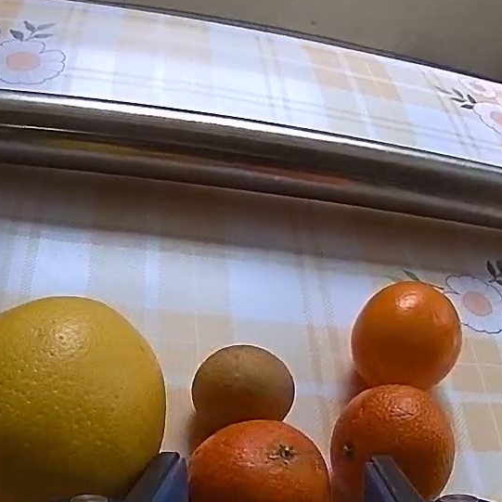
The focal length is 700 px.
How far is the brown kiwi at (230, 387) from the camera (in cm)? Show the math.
Physical size ≈ 2.9 cm
Edge pixels: (191, 395), (291, 375)
Size in the image = √((291 − 191)² + (395 − 375)²) = 102 px
Distance = focal length × physical size ÷ size in the image = 700 × 2.9 ÷ 102 = 19.9 cm
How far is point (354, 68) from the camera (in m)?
0.378
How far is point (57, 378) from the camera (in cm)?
14.1
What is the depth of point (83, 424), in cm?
14.0
